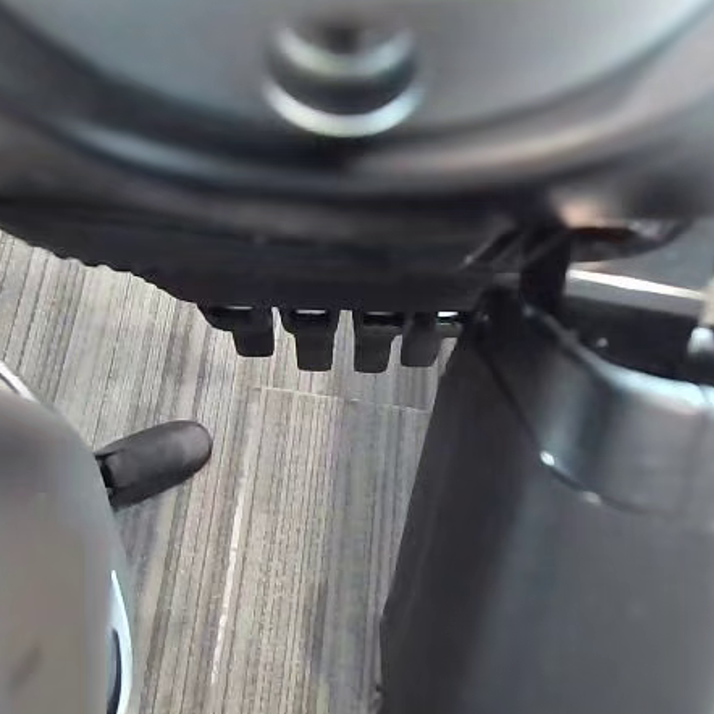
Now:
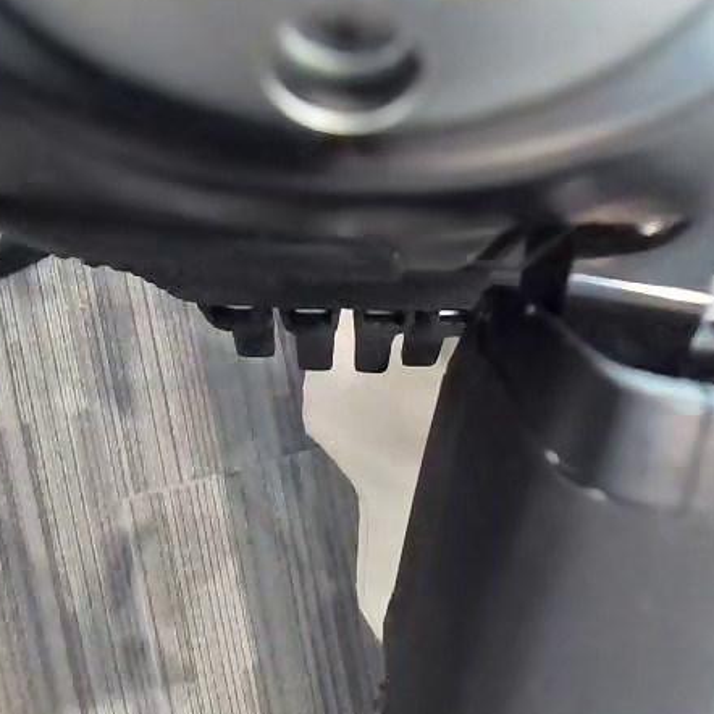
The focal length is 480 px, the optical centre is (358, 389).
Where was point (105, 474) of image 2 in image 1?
hidden
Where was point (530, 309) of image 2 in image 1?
on the gripper
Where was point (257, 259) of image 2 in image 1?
on the gripper
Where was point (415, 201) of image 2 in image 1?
on the gripper
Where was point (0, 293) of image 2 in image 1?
hidden
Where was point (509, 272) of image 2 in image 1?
on the gripper
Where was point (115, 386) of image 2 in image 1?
hidden
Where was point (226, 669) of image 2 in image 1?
[291, 564]
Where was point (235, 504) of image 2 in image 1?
[345, 411]
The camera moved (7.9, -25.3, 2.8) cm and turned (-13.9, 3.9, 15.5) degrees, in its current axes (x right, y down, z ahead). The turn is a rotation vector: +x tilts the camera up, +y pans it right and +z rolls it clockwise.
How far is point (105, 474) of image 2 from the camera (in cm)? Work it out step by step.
Same point in image 1: hidden, so can't triangulate
Depth ≈ 56.9 cm
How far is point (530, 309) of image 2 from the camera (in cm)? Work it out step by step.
Same point in image 1: it moves with the camera, so can't triangulate
Depth ≈ 5.2 cm
